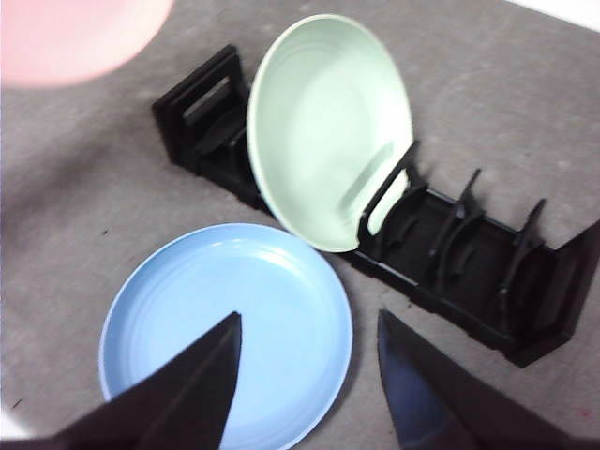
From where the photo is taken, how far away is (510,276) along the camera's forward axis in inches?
12.55

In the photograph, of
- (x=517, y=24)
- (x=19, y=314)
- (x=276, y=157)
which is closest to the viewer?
(x=276, y=157)

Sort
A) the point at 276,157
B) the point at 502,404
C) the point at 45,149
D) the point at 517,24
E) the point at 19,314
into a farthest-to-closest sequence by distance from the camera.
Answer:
the point at 517,24, the point at 45,149, the point at 19,314, the point at 276,157, the point at 502,404

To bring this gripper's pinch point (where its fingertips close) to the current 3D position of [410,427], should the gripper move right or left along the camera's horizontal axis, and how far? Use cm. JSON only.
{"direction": "right", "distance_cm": 2.2}

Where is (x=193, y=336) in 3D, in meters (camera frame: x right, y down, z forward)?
(-0.097, 0.096, 0.360)

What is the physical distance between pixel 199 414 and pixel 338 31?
0.352 m

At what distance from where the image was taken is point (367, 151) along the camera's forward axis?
432 millimetres

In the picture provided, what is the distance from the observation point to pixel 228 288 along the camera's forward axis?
383 millimetres

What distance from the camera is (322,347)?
0.356 metres

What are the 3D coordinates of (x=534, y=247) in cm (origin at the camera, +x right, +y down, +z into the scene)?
(20.8, 2.1, 38.9)

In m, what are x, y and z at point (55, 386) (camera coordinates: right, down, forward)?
(-0.202, 0.131, 0.340)

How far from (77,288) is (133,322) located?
0.072 metres

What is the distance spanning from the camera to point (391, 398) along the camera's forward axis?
106mm

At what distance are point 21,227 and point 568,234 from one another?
546 mm

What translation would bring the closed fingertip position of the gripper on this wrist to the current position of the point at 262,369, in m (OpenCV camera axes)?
(-0.037, 0.090, 0.224)

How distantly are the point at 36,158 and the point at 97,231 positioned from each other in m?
0.128

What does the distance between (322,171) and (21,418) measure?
12.45 inches

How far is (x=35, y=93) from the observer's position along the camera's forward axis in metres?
0.521

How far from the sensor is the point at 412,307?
0.384 meters

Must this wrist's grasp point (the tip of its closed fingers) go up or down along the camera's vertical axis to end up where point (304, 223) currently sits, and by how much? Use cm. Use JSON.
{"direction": "up", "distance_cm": 3.0}

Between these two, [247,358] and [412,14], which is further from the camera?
[412,14]

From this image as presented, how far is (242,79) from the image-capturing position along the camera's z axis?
18.92 inches

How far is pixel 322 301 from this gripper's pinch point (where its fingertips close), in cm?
25.4

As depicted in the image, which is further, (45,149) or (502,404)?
(45,149)

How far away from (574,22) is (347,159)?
0.477m

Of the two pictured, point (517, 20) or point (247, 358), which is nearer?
point (247, 358)

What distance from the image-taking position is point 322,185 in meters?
0.393
